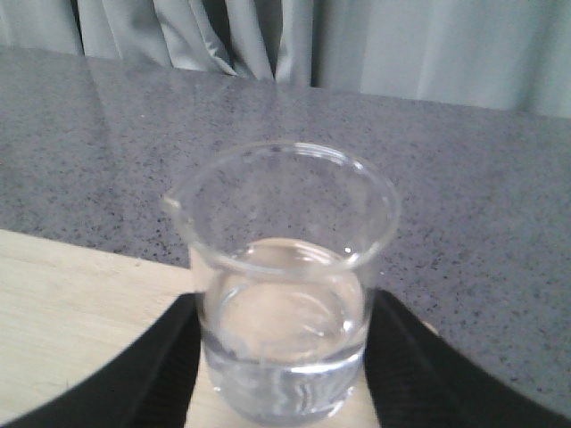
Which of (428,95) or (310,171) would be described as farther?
(428,95)

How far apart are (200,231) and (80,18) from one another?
0.530m

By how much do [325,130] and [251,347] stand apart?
1.009 ft

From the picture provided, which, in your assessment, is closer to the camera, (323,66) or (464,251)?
(464,251)

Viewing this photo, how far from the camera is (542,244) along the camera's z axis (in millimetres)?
258

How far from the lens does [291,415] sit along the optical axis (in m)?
0.104

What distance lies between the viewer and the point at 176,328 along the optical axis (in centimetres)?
9.2

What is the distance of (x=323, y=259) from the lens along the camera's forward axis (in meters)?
0.119

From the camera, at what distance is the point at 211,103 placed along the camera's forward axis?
0.425m

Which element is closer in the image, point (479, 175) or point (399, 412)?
point (399, 412)

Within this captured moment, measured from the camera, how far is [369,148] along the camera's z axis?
357mm

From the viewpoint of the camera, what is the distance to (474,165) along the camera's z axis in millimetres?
338

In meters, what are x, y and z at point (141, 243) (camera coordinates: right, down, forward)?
(-0.083, 0.022, 0.246)

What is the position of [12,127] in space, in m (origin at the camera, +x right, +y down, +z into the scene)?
(-0.228, -0.064, 0.364)

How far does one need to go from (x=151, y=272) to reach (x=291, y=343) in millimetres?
124

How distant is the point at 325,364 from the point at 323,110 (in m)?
0.349

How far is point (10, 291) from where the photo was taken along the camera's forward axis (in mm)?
189

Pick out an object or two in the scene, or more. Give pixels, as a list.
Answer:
- clear glass beaker (284,267)
